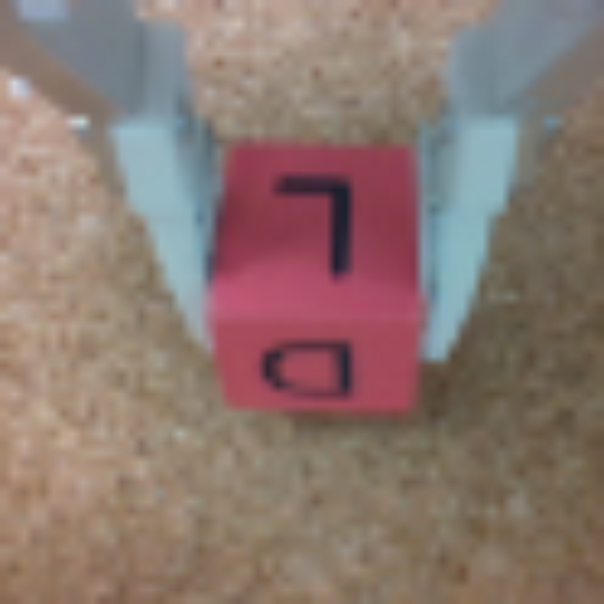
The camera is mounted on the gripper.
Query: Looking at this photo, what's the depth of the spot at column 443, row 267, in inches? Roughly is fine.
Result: About 7 inches
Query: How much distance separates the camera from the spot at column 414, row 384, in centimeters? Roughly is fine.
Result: About 19 centimeters
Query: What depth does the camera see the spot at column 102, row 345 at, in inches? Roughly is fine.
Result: About 9 inches
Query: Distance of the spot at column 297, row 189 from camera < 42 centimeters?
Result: Yes
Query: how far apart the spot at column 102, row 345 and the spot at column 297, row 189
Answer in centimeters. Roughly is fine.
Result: About 7 centimeters
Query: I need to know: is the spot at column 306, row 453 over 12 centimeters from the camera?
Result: Yes
